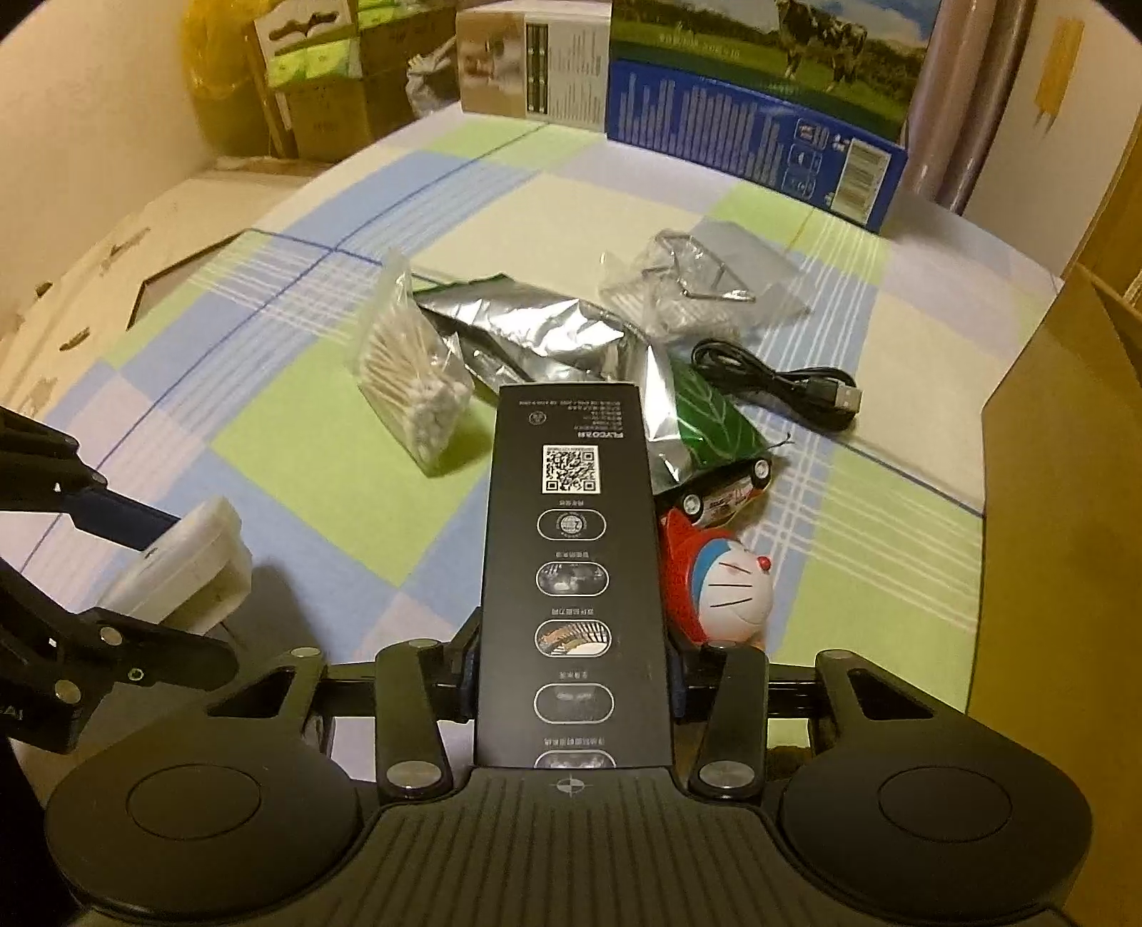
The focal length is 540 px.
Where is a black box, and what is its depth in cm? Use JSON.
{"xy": [572, 648], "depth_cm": 10.3}
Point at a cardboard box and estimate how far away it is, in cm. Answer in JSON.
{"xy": [763, 140], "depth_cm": 36.5}
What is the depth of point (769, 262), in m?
0.286
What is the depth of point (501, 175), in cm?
39.5
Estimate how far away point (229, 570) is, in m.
0.139
